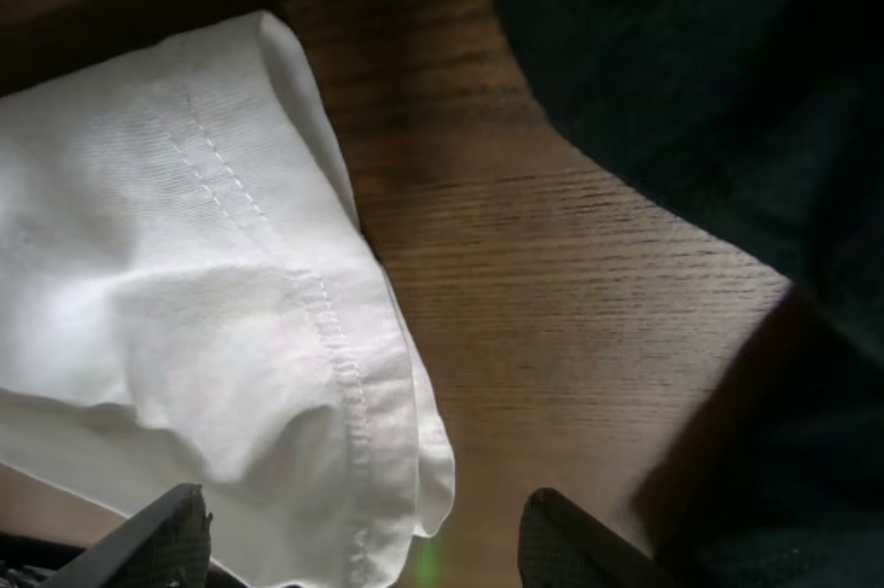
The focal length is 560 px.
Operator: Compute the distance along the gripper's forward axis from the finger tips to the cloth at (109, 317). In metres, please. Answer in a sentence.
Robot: In the pointing direction, the distance still to close between the jaws and the cloth at (109, 317) is 0.057 m.
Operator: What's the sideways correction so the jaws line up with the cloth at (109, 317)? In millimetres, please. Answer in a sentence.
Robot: The TCP must translate sideways to align with the cloth at (109, 317), by 65 mm to the left.
